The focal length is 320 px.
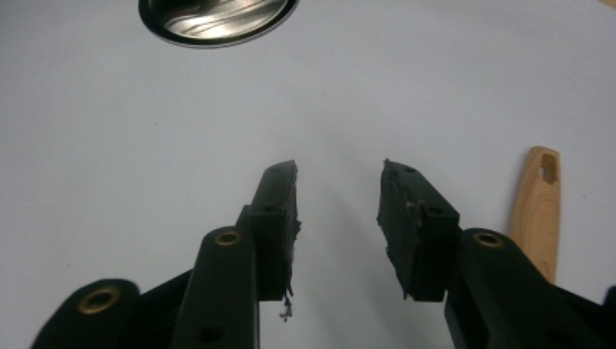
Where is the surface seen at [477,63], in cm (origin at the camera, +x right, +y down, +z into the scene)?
(13.0, -8.5, 24.0)

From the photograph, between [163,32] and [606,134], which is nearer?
[606,134]

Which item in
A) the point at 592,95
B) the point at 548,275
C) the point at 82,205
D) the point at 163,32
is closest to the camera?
the point at 548,275

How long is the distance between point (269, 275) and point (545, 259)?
0.488ft

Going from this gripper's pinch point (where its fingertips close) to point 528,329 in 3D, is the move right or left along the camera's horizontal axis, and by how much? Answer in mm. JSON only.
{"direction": "right", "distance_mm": 25}

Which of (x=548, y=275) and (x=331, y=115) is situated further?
(x=331, y=115)

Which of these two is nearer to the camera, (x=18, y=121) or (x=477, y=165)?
(x=477, y=165)

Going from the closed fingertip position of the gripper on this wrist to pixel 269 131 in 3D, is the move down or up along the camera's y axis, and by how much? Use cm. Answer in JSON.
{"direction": "up", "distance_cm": 3.5}

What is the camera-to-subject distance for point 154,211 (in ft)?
0.63

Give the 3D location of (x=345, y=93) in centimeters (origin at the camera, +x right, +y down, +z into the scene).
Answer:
(2.7, -5.8, 23.0)

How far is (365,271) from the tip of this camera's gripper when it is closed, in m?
0.08

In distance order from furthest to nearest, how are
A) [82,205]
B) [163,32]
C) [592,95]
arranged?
[163,32], [592,95], [82,205]

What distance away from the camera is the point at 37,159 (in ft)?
0.69

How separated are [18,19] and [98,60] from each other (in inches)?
4.01

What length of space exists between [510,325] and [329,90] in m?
0.20

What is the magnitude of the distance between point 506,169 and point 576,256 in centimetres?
5.9

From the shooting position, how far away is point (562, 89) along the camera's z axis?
0.23 m

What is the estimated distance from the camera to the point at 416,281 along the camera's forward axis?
3.05 inches

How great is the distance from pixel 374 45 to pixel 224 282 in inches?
9.42

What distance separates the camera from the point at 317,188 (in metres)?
0.20

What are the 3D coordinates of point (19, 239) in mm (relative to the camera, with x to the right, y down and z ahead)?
(-170, 39, 186)

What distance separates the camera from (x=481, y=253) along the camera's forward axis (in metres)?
0.07

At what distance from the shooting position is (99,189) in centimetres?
20.0

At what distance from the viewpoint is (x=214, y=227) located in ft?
0.61

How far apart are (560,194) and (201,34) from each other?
276mm

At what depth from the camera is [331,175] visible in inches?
7.86

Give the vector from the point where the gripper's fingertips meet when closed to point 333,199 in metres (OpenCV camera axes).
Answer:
(0.007, 0.009, 0.080)
